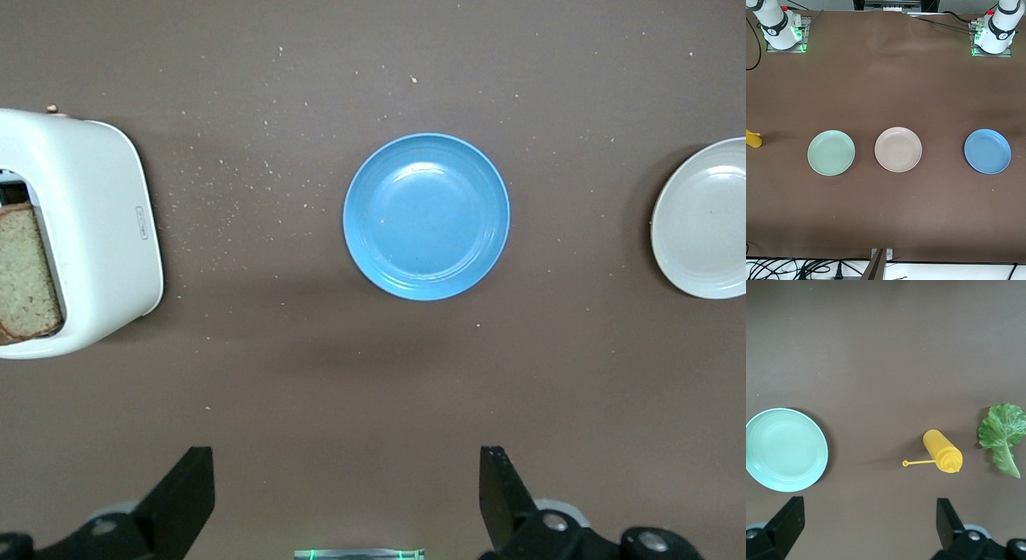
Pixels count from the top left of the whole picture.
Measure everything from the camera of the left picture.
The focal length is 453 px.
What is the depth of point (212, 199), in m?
0.55
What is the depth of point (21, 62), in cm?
50.5
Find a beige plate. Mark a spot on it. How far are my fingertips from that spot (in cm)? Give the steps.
Where the fingertips would meet: at (348, 455), depth: about 16.4 cm
Beige plate: at (707, 218), depth: about 56.2 cm
Ahead = object depth - fingertip depth = 56.2 - 16.4 = 39.8 cm
Right of the fingertips: about 42.5 cm
Down from the fingertips: about -14.5 cm
Total distance = sqrt(ahead^2 + right^2 + down^2) = sqrt(39.8^2 + 42.5^2 + (-14.5)^2) = 60.0 cm
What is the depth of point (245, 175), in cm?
54.3
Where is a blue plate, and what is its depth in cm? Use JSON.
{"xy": [428, 216], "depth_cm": 55.4}
